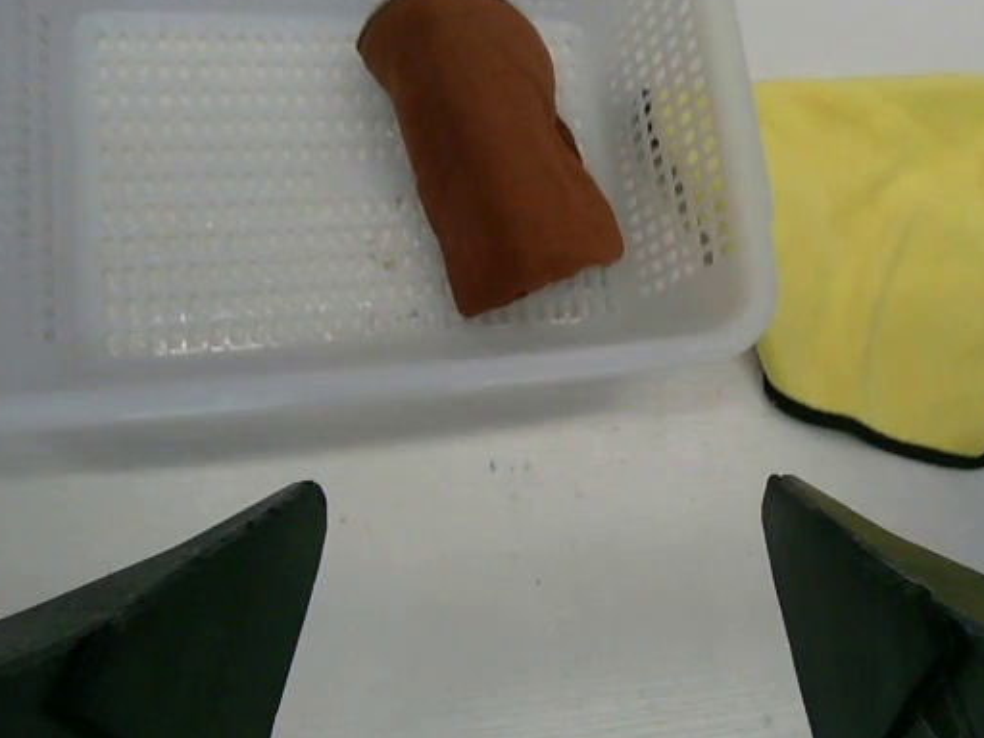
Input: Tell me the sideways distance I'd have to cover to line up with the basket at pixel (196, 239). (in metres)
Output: 0.186 to the left
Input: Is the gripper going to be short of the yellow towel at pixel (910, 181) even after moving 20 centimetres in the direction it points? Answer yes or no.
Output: Yes.
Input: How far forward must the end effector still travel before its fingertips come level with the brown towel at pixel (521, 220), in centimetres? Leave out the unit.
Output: 19.6
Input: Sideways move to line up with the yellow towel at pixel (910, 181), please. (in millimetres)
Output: 219 to the right
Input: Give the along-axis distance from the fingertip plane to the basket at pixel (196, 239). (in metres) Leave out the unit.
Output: 0.217
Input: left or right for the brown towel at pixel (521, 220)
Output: left
